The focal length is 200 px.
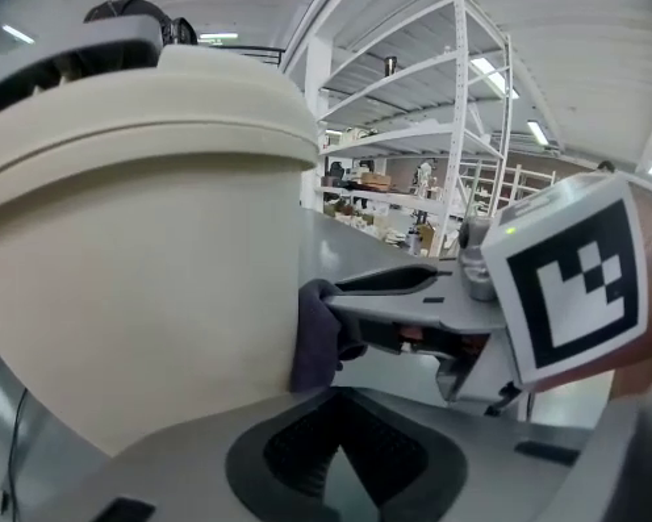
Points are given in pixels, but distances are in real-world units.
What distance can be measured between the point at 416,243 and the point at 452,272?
1523 millimetres

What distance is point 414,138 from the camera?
1.132 m

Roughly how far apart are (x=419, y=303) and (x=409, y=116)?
2.354 m

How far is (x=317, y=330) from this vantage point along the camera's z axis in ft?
0.455

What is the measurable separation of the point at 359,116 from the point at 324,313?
249.9 cm

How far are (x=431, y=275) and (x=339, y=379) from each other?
0.335m

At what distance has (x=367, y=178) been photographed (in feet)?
6.492

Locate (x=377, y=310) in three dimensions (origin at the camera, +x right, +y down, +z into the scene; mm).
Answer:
(31, 29, 112)

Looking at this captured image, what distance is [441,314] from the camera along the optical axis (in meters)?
0.085

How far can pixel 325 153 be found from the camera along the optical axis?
214.8 centimetres

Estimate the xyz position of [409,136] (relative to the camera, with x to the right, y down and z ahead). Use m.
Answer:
(0.495, -0.778, 1.080)

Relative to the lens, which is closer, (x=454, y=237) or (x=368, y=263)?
(x=368, y=263)

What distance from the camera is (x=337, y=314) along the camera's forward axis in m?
0.140

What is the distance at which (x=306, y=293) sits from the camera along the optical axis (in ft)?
0.503

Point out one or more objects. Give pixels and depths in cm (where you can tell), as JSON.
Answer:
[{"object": "cloth", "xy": [314, 341], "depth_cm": 13.7}, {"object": "bin", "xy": [112, 254]}]

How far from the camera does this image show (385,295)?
4.81 inches

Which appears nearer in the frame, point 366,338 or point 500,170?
point 366,338

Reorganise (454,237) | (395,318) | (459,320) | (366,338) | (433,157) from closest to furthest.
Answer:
(459,320) → (395,318) → (366,338) → (454,237) → (433,157)
